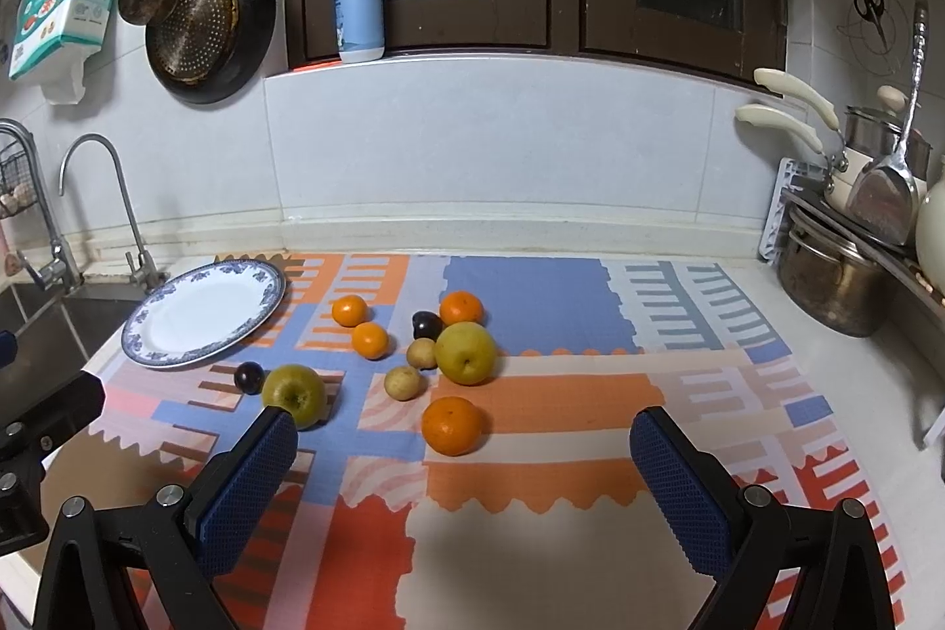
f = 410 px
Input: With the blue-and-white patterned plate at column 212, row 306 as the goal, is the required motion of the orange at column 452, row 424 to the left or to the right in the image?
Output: Left.
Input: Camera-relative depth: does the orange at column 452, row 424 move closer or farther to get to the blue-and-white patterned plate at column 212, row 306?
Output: Farther.
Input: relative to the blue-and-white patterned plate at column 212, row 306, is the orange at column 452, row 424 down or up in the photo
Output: Down.
